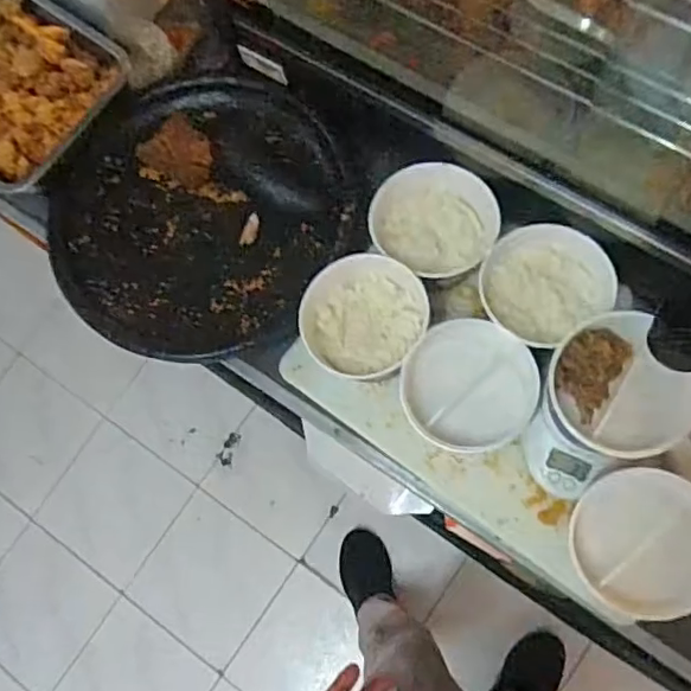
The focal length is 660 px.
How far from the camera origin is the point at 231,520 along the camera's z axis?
4.879 feet

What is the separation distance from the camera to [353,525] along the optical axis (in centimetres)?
142.1

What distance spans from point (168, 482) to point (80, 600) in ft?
1.134

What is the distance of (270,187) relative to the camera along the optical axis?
76.8cm

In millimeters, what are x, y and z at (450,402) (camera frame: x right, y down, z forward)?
(101, 56, 634)

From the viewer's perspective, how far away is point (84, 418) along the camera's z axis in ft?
5.259

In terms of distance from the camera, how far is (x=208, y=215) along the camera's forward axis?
77.5 cm

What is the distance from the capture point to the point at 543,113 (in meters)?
0.680

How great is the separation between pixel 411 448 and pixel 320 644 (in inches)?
34.29

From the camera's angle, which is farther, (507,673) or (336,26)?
(507,673)

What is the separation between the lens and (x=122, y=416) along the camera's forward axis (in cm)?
159.6

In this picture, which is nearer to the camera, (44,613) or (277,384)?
(277,384)

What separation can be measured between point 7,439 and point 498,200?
4.639 feet

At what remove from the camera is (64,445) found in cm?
159.8

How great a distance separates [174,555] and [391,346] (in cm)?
105.6

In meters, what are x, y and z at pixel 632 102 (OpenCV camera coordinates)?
(0.259, -0.217, 0.619)

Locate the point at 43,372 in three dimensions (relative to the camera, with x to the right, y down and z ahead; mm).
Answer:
(-742, 70, 1628)

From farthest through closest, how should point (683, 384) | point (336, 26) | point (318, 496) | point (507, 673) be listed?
point (318, 496) > point (507, 673) > point (336, 26) > point (683, 384)

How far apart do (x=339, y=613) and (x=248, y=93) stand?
1053 mm

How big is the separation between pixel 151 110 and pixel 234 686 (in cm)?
115.6

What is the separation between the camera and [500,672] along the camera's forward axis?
1.282 m

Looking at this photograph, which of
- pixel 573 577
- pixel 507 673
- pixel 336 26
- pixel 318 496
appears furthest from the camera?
pixel 318 496

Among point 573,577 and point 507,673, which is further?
point 507,673
